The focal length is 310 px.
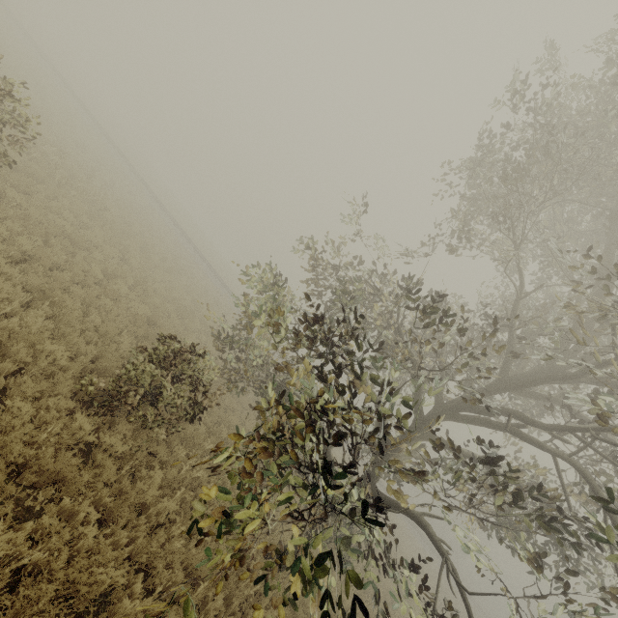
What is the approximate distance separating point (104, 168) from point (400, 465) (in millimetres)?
26360

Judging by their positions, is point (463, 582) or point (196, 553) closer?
point (196, 553)

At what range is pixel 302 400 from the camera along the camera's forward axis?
4113 millimetres

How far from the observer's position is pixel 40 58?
28.5 meters

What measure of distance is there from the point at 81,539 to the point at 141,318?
7.25 metres

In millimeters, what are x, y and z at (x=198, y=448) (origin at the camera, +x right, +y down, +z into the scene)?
(-3276, 4135, 9156)

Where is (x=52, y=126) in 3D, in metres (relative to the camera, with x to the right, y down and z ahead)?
(-15.52, -11.08, 18.70)

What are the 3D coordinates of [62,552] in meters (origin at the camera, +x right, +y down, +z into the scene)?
(-3.61, 3.57, 4.52)

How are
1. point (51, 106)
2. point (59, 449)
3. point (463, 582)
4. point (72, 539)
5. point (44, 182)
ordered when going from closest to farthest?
point (72, 539) → point (59, 449) → point (44, 182) → point (51, 106) → point (463, 582)

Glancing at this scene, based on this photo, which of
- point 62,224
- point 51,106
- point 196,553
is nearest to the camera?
point 196,553

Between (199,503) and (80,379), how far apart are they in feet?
18.0

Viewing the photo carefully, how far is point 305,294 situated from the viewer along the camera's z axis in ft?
16.8

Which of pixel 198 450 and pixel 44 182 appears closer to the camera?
pixel 198 450

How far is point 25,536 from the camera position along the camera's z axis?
4.53 m

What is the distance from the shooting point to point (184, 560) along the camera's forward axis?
630 cm

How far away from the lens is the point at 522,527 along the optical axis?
28.6 ft

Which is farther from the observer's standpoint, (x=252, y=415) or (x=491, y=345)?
(x=252, y=415)

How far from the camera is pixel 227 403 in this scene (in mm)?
13391

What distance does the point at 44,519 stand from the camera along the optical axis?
4738 mm

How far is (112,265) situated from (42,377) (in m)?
7.31

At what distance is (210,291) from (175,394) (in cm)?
2049
